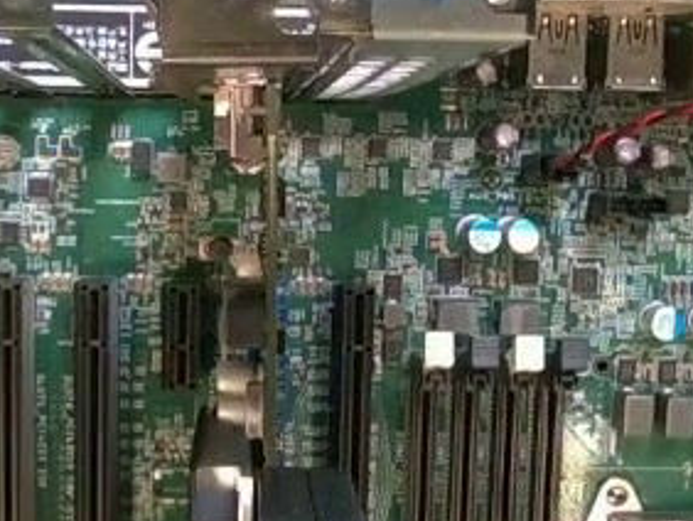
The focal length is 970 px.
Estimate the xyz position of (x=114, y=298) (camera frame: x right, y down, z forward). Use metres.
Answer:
(-0.054, 0.009, 0.223)

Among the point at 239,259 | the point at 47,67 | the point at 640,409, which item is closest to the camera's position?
the point at 47,67

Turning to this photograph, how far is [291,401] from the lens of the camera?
9.35 inches

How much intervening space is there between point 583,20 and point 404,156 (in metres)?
0.050

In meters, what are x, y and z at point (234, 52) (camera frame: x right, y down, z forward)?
(-0.014, -0.026, 0.119)

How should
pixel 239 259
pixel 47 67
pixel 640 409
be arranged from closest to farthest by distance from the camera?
pixel 47 67 < pixel 239 259 < pixel 640 409

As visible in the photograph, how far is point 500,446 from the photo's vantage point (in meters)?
0.241

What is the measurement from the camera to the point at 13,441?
0.733 ft

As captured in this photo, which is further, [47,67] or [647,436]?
[647,436]

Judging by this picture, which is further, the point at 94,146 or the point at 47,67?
the point at 94,146

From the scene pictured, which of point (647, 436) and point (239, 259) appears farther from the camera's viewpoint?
point (647, 436)

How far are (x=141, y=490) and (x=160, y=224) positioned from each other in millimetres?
65

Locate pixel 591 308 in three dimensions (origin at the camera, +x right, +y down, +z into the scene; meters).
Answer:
(0.059, 0.012, 0.245)

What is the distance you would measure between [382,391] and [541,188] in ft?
0.206

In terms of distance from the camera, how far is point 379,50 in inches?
5.16

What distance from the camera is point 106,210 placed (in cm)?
22.8

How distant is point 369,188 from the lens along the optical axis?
0.236 metres

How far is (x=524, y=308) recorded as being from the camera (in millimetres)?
237

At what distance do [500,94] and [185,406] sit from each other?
0.351 feet

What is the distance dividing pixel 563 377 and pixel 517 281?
0.026m

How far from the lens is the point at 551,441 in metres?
0.242

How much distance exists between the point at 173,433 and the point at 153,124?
0.247ft

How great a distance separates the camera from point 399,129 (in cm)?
23.5
